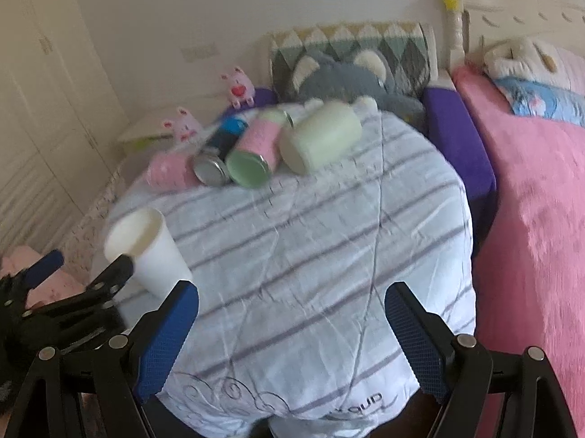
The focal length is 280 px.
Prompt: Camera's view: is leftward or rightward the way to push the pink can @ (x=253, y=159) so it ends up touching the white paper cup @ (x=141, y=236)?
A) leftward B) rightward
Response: A)

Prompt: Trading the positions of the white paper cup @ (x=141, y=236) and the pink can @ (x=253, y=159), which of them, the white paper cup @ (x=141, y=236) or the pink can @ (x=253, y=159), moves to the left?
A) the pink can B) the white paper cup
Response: A)

